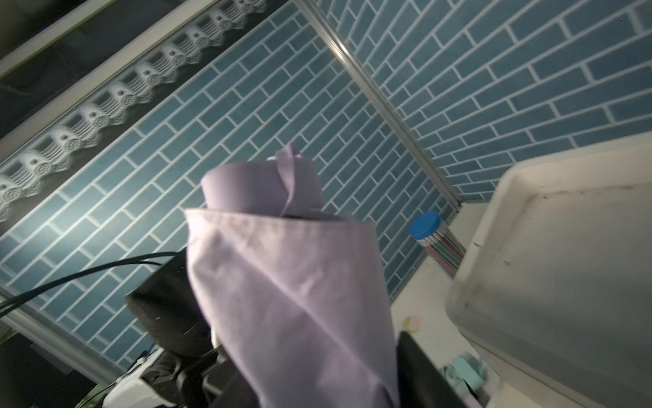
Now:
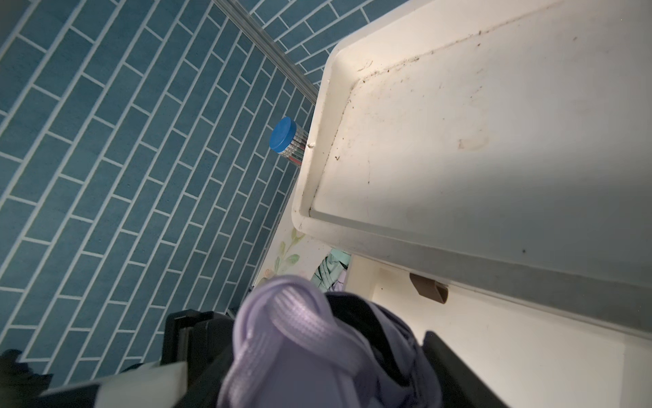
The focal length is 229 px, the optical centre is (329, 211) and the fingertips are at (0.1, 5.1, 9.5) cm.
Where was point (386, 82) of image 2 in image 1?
[580, 203]
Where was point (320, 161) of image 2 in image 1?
[485, 261]
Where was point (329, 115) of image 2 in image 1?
[501, 220]
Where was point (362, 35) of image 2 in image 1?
[554, 160]
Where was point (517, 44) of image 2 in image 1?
out of view
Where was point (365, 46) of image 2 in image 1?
[554, 168]
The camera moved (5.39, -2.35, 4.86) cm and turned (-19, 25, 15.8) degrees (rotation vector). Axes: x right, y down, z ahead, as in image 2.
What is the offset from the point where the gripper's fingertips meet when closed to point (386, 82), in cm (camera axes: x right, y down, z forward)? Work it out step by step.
Same point in image 1: (580, 203)
Lens distortion: small
Corrected for the turn = (580, 203) rotated by (19, -25, -15.8) degrees = (420, 92)
Shift in x = 420 − 386 = 34 px
Pixels from centre = 420 − 329 = 91 px
Depth = (focal length × move right − pixels from centre × move ahead) / shift = (229 × 5.39 − 91 × 4.86) / 34 = (1234.31 − 442.26) / 34 = 792.05 / 34 = 23.3 cm
Right of the camera ≈ 5.9 cm
Down from the camera ≈ -12.3 cm
From the fingertips = (right, down, depth) − fingertips = (5.9, -12.3, 23.3) − (0.1, 5.1, 9.5) = (5.8, -17.4, 13.8) cm
Would closing now pinch that exact spot? no
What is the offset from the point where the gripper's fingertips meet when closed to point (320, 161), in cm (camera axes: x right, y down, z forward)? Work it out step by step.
Same point in image 1: (485, 261)
Lens distortion: small
Corrected for the turn = (485, 261) rotated by (19, -25, -15.8) degrees = (364, 157)
Shift in x = 364 − 320 = 44 px
Pixels from centre = 364 − 329 = 35 px
Depth = (focal length × move right − pixels from centre × move ahead) / shift = (229 × 5.39 − 35 × 4.86) / 44 = (1234.31 − 170.1) / 44 = 1064.21 / 44 = 24.2 cm
Right of the camera ≈ -0.9 cm
Down from the camera ≈ -4.9 cm
From the fingertips = (right, down, depth) − fingertips = (-0.9, -4.9, 24.2) − (0.1, 5.1, 9.5) = (-1.0, -10.0, 14.7) cm
Would closing now pinch that exact spot? no
